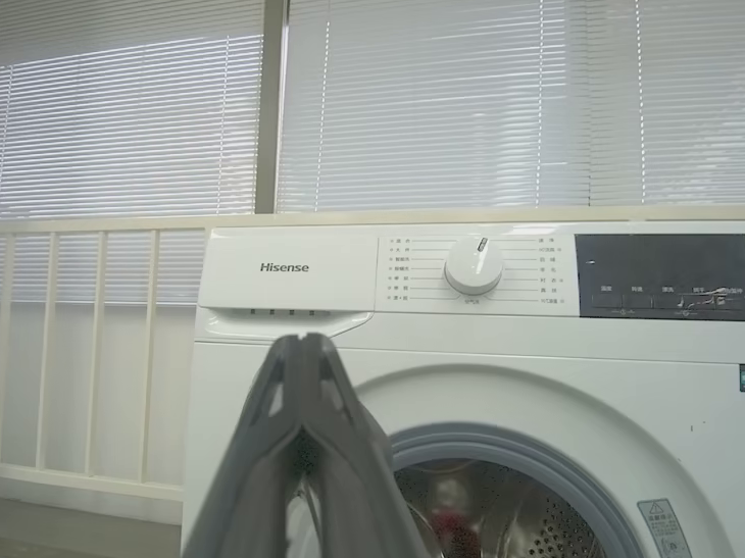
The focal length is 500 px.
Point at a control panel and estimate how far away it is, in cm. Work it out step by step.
Location: (667, 277)
Opposite edges: (668, 234), (668, 319)
Apparent span = 319 - 234 = 85 px
Actual span: about 8.1 cm
Depth = focal length * actual span / apparent span = 500 * 8.1 / 85 = 47.6 cm
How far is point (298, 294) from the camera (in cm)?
53.4
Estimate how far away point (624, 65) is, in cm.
125.3
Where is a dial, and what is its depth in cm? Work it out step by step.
Location: (474, 264)
Opposite edges: (473, 237), (473, 296)
Apparent span = 296 - 237 = 59 px
Actual span: about 5.8 cm
Depth = focal length * actual span / apparent span = 500 * 5.8 / 59 = 49.2 cm
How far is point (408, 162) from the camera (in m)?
1.389
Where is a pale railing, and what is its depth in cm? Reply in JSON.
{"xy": [46, 351], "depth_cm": 154.0}
